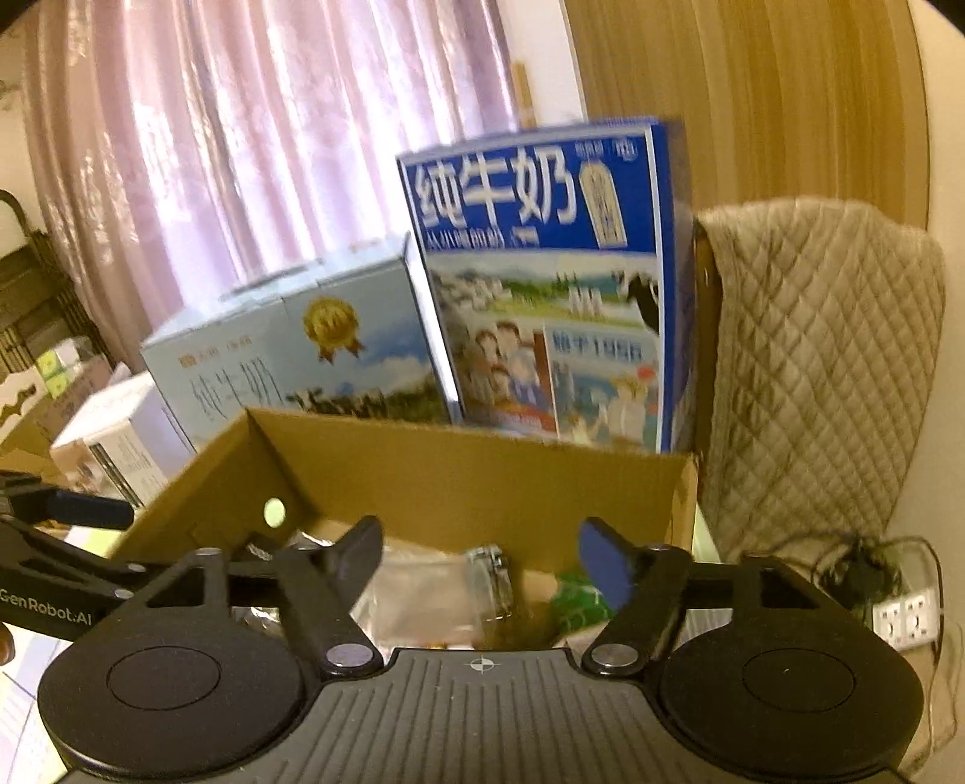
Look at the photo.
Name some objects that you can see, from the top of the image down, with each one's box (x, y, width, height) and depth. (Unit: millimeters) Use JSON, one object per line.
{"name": "blue milk carton box", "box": [399, 119, 296, 333], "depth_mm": 321}
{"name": "beige quilted chair cover", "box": [700, 198, 244, 362], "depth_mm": 370}
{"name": "blue milk carton box", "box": [142, 238, 307, 210], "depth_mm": 358}
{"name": "white cardboard box", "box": [51, 373, 143, 135], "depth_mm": 396}
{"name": "open cardboard box", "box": [112, 409, 585, 200], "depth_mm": 369}
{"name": "clear plastic package", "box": [234, 532, 280, 126], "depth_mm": 302}

